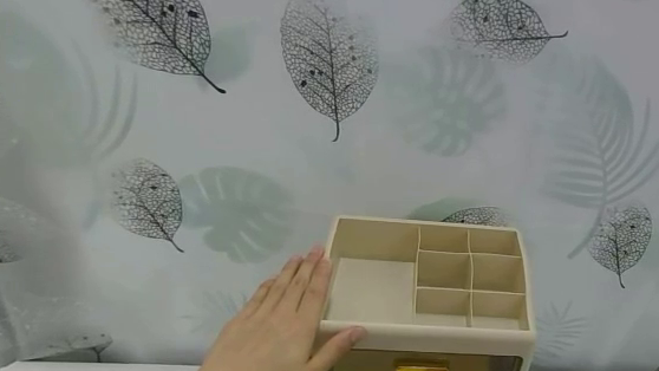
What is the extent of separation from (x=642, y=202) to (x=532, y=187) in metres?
0.145

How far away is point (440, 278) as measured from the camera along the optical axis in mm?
543

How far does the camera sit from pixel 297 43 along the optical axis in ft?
1.981

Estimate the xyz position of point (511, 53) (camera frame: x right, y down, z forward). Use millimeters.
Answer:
(187, -153, 574)

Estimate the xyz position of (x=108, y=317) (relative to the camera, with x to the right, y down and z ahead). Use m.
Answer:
(-0.273, 0.190, 0.786)

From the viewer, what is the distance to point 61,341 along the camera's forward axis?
0.793m

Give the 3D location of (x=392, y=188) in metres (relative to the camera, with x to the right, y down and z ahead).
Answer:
(0.074, 0.003, 0.670)

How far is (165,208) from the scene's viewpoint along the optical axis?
0.739 m

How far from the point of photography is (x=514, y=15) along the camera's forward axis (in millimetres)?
556

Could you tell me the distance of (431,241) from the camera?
581 mm

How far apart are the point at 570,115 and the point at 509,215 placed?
0.489 ft

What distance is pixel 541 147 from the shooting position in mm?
621

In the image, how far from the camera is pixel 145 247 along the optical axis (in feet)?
2.500

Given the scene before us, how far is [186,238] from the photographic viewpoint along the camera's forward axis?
75.8cm

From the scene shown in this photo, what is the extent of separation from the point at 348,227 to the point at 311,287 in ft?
0.395
